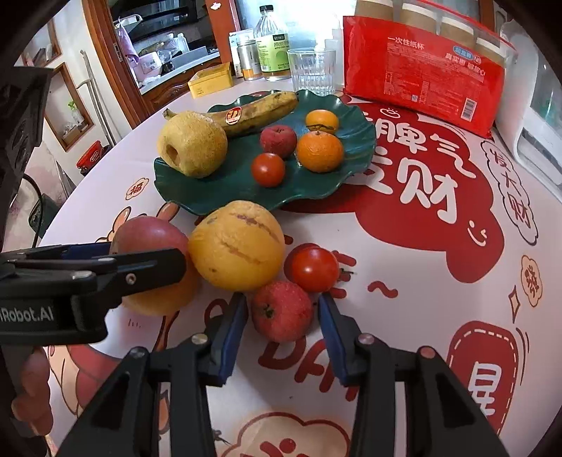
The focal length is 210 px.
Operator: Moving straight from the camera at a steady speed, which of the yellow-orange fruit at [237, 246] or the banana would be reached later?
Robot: the banana
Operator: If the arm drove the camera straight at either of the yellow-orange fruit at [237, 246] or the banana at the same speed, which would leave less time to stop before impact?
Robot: the yellow-orange fruit
